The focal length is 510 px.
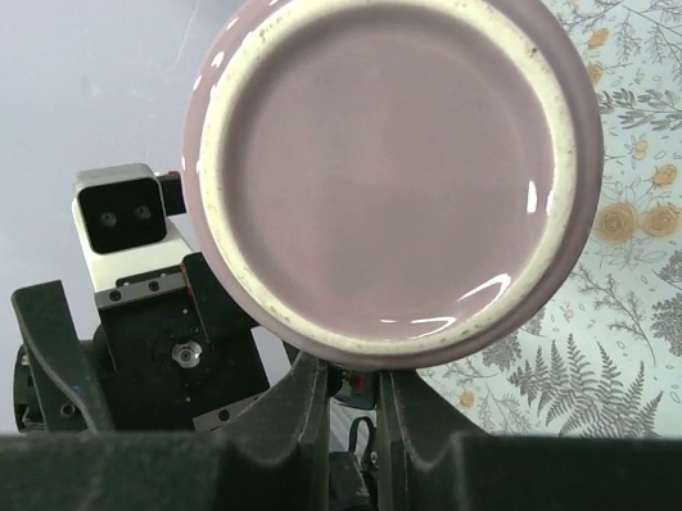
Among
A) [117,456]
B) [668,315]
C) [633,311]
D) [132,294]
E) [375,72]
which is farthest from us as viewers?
[633,311]

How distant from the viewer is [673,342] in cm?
38.6

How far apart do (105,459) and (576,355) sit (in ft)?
1.61

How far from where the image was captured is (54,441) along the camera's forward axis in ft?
0.11

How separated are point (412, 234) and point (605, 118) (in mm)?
471

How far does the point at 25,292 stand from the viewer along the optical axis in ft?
0.79

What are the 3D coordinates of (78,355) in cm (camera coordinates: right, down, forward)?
(-11.4, 4.3, 22.1)

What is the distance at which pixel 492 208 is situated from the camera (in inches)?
3.61

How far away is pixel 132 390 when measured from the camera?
0.25 meters

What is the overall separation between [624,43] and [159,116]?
0.54 metres

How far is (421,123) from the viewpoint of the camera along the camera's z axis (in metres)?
0.09

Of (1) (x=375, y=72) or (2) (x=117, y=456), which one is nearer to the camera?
(2) (x=117, y=456)

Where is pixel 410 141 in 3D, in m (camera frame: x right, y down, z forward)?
(0.012, -0.020, 0.090)

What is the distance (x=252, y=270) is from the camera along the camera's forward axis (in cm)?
9.8

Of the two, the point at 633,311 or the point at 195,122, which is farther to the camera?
the point at 633,311

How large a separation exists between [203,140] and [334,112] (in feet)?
0.08

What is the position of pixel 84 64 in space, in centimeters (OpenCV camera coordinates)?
(-30.3, -22.5, 61.5)

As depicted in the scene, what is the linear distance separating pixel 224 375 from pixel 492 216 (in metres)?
0.21

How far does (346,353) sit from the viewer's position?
103 mm

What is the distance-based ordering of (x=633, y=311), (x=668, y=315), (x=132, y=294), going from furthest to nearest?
1. (x=633, y=311)
2. (x=668, y=315)
3. (x=132, y=294)

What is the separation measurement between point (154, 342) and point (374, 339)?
0.20 metres

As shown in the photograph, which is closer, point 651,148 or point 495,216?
point 495,216

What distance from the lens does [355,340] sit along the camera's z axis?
0.10 m
